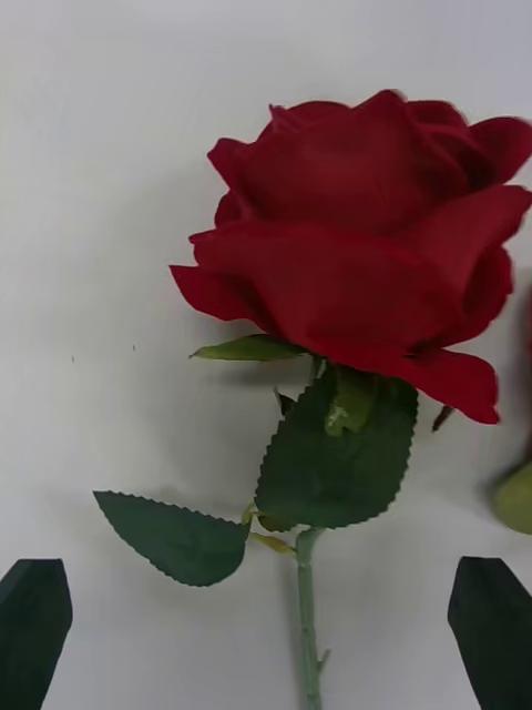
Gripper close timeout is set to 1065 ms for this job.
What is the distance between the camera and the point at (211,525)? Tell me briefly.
Roughly 12.6 cm.
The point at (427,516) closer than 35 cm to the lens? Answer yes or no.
Yes.
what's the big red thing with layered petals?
a red rose
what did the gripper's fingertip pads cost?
Can't tell, the photo doesn't show what they cost.
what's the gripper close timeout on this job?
1065 ms
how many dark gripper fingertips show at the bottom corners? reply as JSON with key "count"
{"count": 2}
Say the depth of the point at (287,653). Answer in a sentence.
It's roughly 18.0 cm from the lens.
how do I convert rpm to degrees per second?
Multiply the rpm by 6, since one rev is 360 degrees and a minute is 60 seconds.
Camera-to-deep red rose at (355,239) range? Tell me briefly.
7.8 cm or so.
